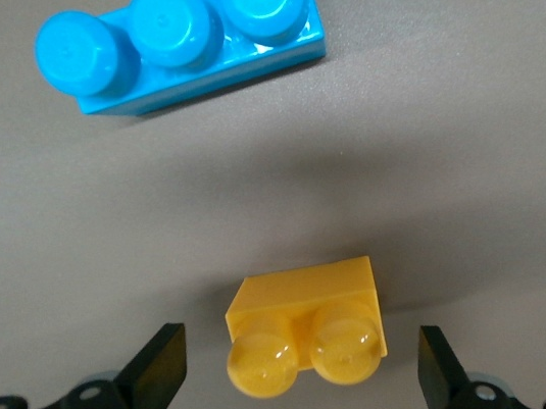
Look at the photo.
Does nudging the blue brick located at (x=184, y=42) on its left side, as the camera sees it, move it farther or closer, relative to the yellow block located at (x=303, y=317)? closer
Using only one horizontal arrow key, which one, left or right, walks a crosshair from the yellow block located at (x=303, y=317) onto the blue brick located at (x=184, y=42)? left
